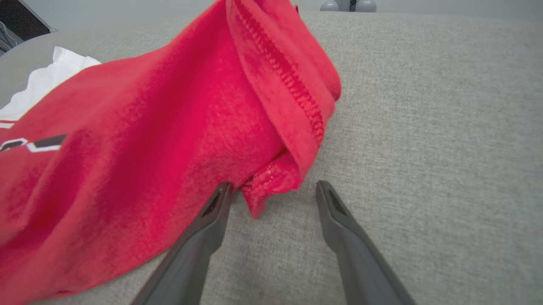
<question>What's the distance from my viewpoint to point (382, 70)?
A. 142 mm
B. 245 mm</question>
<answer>A. 142 mm</answer>
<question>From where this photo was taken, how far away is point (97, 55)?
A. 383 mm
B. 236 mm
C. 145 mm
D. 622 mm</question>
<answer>B. 236 mm</answer>
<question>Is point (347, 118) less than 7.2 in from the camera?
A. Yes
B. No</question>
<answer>A. Yes</answer>
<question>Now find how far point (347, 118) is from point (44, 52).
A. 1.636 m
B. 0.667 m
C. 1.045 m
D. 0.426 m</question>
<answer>D. 0.426 m</answer>
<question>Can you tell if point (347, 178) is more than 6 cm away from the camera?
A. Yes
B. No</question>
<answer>A. Yes</answer>
